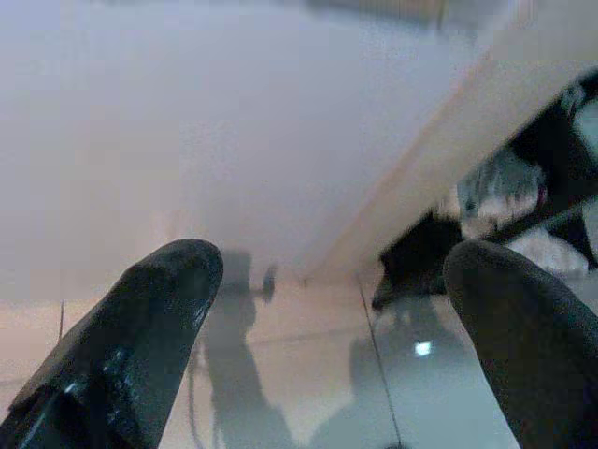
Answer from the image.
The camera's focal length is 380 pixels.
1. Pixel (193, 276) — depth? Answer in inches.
3.4 inches
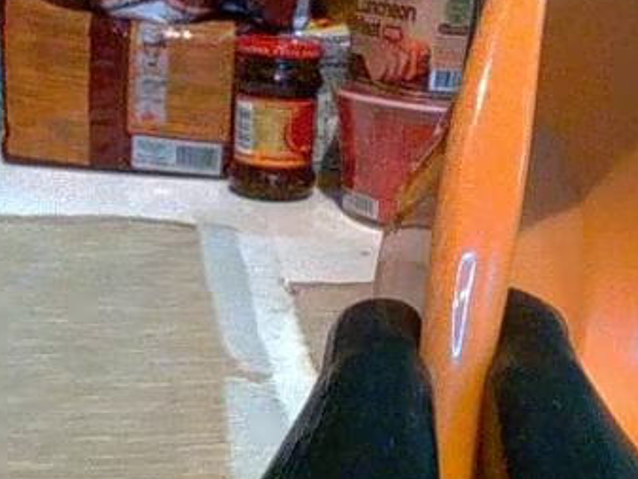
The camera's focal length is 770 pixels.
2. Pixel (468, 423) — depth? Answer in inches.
2.9 inches
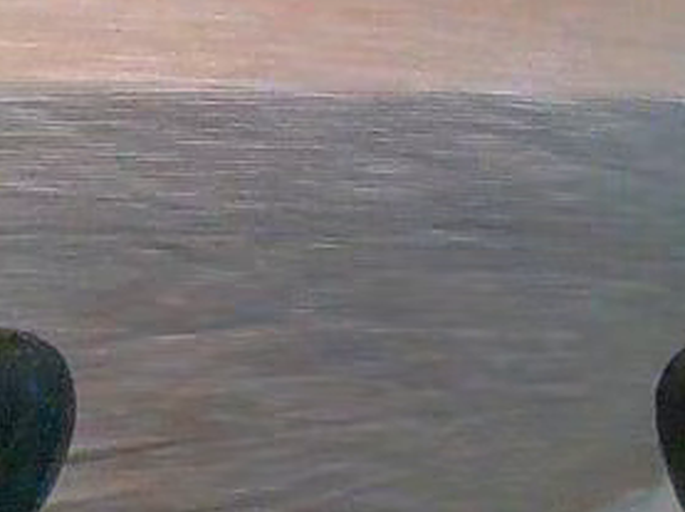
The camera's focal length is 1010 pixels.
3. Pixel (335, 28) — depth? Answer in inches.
11.8 inches
